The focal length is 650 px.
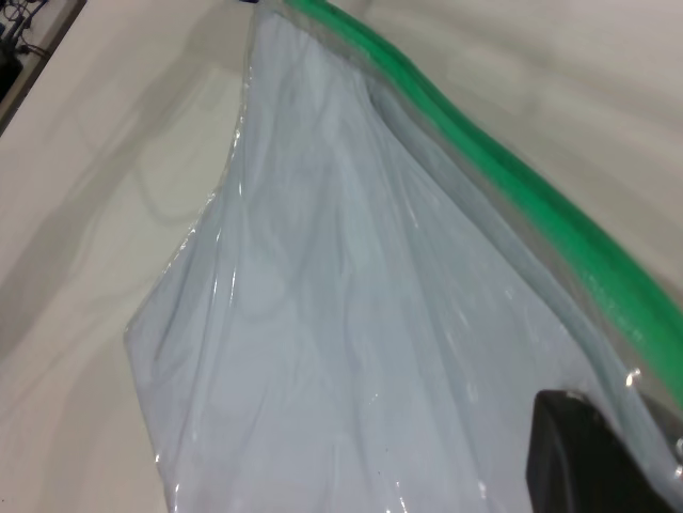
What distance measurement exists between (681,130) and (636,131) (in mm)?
14

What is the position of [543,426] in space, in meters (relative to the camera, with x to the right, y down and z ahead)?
(0.036, 0.028, 0.113)

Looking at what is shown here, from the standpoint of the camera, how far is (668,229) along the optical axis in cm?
19.7

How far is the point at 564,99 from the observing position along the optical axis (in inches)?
9.48

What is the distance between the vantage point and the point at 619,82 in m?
0.229

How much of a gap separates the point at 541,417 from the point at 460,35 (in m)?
0.217

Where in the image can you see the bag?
(342,299)

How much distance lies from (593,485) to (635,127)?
0.159 metres

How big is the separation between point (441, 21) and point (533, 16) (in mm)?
49

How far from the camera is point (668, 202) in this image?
20.0 centimetres

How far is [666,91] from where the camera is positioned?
216 mm

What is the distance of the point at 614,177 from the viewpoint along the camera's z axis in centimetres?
21.5

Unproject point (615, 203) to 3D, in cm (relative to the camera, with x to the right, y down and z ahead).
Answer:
(9.0, -1.9, 21.1)

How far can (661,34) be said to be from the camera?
0.225 meters

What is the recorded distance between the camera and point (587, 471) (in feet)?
0.314
